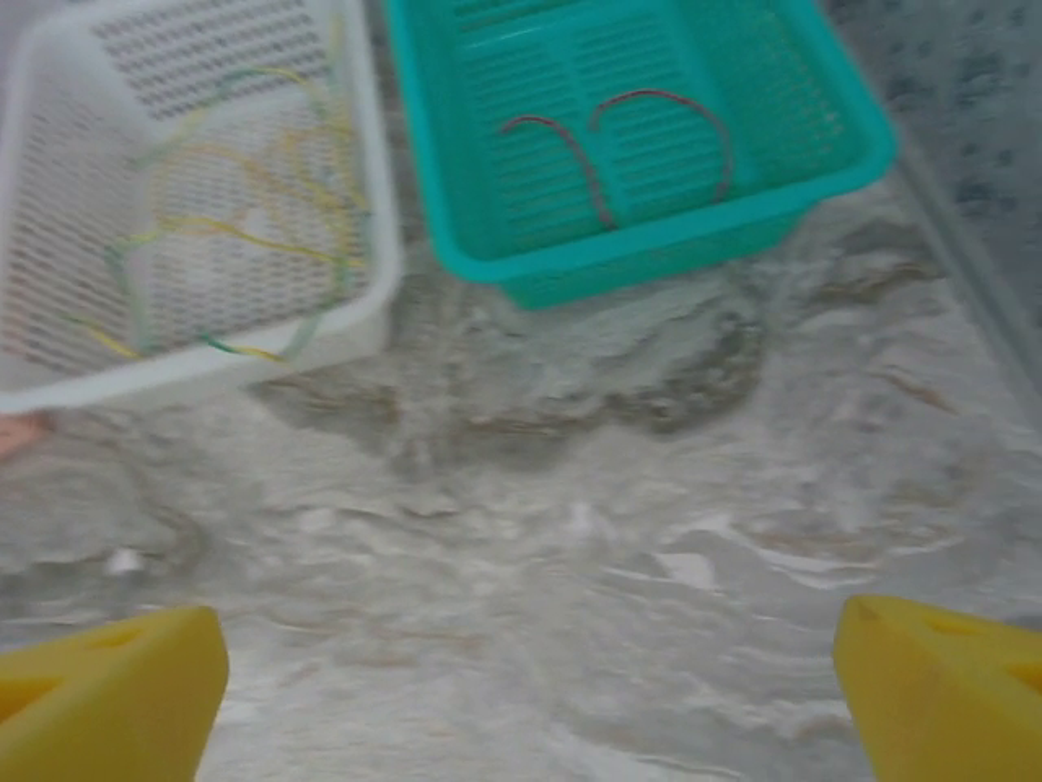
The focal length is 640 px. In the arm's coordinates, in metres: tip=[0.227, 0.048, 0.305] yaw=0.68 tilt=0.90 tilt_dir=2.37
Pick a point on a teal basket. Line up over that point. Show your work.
Teal basket: pixel (515, 219)
Spot straight below the gripper: (605, 677)
Offset right in the picture ≈ -0.047 m
Offset up in the picture ≈ 0.319 m
Picture right, in the arm's axes = (cos(yaw), sin(yaw)) = (cos(0.68), sin(0.68)) = (0.778, 0.629)
Picture up, in the arm's axes = (-sin(yaw), cos(yaw)) = (-0.629, 0.778)
Move = offset right * picture right + offset up * picture up = -0.047 * (0.778, 0.629) + 0.319 * (-0.629, 0.778) = (-0.237, 0.219) m
New position = tip + move = (0.227, 0.048) + (-0.237, 0.219) = (-0.010, 0.267) m
Length of the move = sqrt((-0.237)^2 + 0.219^2) = 0.323 m
Lined up already (within 0.02 m)? 0.323 >= 0.02, so no
